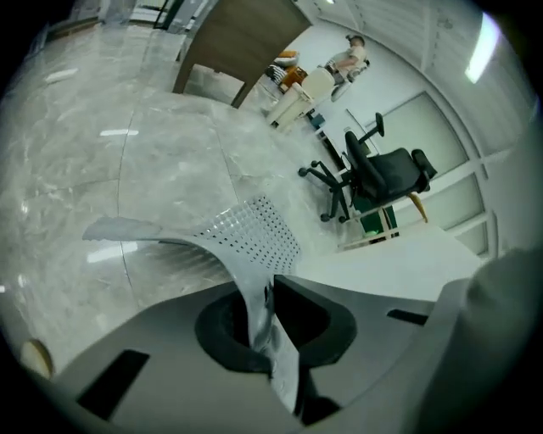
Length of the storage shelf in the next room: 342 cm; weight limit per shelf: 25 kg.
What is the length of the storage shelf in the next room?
The storage shelf in the next room is 342 cm long.
Depth to the spot at [187, 205], please. I need it in inches. Digits only.
14.5
how much behind the spot at [229, 126] is the spot at [367, 124]
I need it in inches. Digits only.
47.3
Are the camera and the black office chair at [377, 174] less than 50 in apart?
yes
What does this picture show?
It shows a gripper's view of a pale, perforated item between its jaws, in a bright room with a glossy floor, a black chair and a brown table.
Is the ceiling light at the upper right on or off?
It's on.
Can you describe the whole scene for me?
A tilted wide-angle view shows a room with a shiny, pale marbled floor and white walls. A gripper at the bottom of the view has a pale, curved piece with a perforated part between its jaws. Further back there are a black wheeled chair, a brown table and a person near the far wall.
quick check: the spot at [327, 130] or the spot at [283, 116] closer to cam?
spot at [283, 116]
